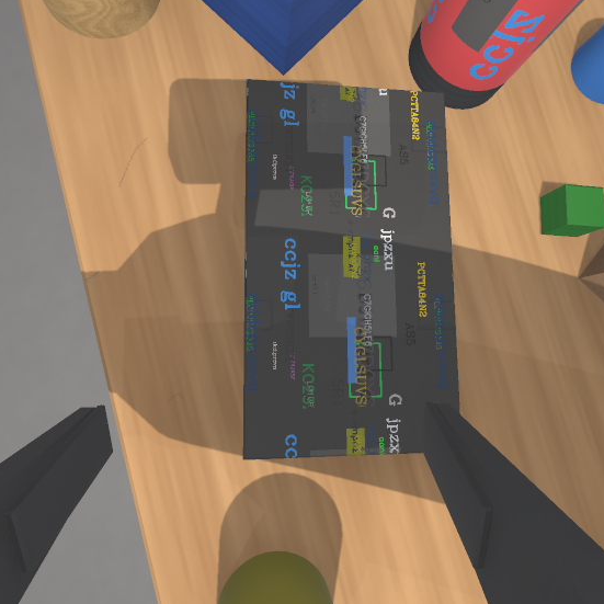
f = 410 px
<question>Estimate the camera's range to the spot at pixel (x=82, y=125). Roughly is fine. Spell it out.</question>
<answer>Eighteen centimetres</answer>
<question>Let me check the distance from the spot at pixel (x=40, y=69) to the box at (x=345, y=270). Roughly is fine. Spell it out.</question>
<answer>Sixteen centimetres</answer>
<question>Tell me the distance from the camera to the box at (x=345, y=270). Roughly is fine. Spell it out.</question>
<answer>Sixteen centimetres</answer>
<question>Give me the depth of the cube at (x=572, y=211). Roughly is fine. Spell it out.</question>
<answer>Eighteen centimetres</answer>
<question>Which is nearer in depth, the spot at pixel (x=426, y=163) or the spot at pixel (x=50, y=561)?</question>
<answer>The spot at pixel (x=426, y=163)</answer>
<question>Tell me the distance between the cube at (x=572, y=211) and the spot at pixel (x=429, y=530). Roughly is fine. Spell it out.</question>
<answer>Sixteen centimetres</answer>
<question>Could you check if the spot at pixel (x=429, y=530) is closer to the camera than 30 centimetres? Write 1 for yes and 0 for no.</question>
<answer>1</answer>
